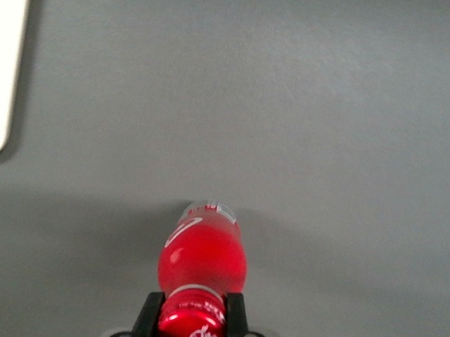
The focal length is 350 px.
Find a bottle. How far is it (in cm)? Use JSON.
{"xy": [201, 260], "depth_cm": 17.7}
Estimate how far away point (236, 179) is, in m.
0.36
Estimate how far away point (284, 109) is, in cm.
35.0
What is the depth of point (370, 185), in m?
0.36
